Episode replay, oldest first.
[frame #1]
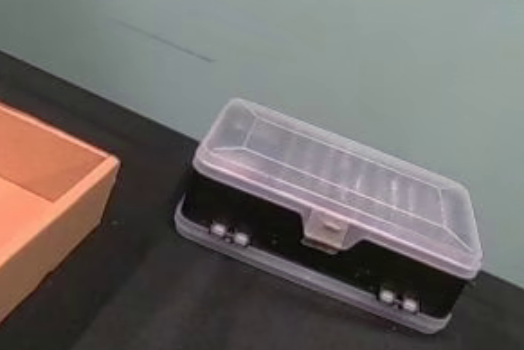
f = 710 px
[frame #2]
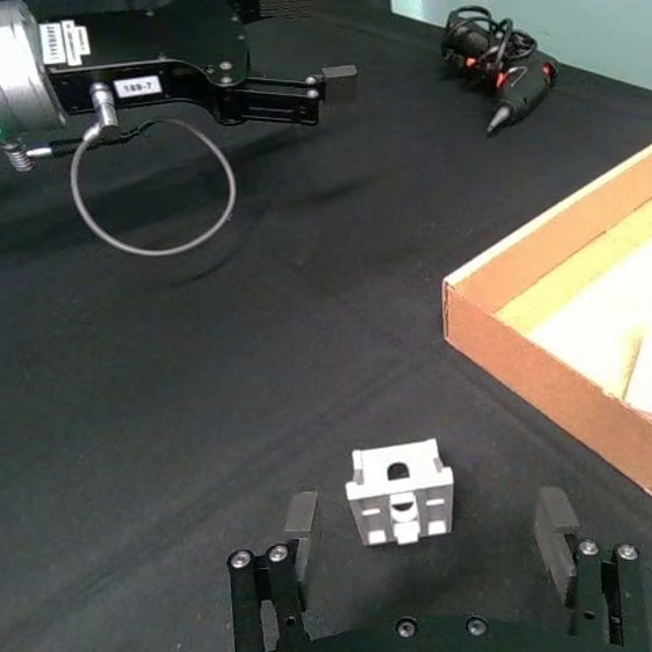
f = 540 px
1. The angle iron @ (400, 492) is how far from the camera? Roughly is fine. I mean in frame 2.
17 centimetres.
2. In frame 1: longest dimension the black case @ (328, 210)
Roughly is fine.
15 centimetres.
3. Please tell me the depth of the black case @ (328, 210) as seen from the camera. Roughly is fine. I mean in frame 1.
36 centimetres.
